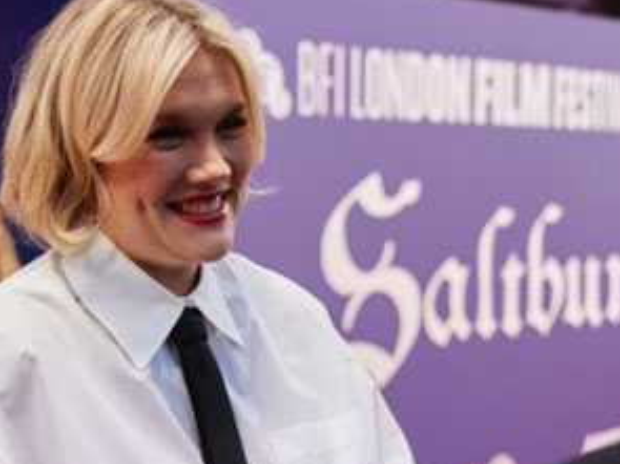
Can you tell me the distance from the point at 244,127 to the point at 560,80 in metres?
3.57

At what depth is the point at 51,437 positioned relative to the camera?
4.43ft

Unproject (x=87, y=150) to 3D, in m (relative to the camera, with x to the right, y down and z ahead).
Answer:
(-0.24, -0.09, 1.47)

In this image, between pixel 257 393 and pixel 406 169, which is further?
pixel 406 169

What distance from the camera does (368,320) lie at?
4.18 m

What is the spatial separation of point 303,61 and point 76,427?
8.96 ft

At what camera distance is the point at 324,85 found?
13.3 ft

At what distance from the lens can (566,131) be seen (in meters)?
4.98

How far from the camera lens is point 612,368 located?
17.0 ft

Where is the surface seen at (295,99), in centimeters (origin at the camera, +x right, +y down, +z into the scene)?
(-4, -40, 397)

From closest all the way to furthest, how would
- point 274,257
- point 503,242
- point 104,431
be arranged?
point 104,431, point 274,257, point 503,242

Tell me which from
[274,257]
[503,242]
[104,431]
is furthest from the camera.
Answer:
[503,242]

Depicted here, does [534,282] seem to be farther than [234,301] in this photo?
Yes

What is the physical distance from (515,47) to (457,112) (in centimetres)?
42

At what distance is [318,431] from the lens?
1521 millimetres

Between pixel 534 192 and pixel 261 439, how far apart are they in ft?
11.5

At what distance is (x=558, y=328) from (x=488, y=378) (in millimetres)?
435

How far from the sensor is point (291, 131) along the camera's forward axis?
396 cm

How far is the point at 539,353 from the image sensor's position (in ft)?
15.8

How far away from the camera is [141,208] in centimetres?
150

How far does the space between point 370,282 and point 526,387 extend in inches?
37.0

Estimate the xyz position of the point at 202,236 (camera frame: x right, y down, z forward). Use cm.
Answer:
(-12, 1, 150)

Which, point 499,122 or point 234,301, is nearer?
point 234,301
